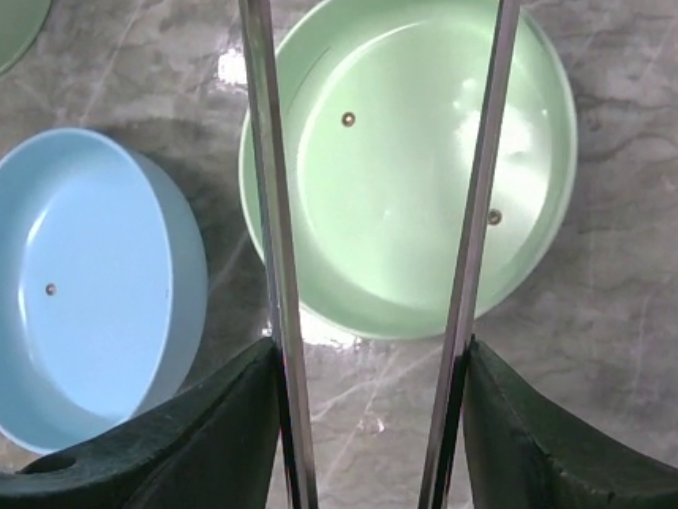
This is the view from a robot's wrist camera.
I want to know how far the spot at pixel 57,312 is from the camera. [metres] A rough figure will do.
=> 0.26 metres
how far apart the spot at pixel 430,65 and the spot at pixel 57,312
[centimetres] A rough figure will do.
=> 17 centimetres
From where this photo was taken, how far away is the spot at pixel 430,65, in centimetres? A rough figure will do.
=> 21 centimetres
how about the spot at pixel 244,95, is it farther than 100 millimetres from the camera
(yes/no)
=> yes
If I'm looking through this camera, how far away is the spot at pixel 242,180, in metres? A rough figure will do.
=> 0.21 metres
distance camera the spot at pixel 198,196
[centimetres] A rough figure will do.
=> 24 centimetres
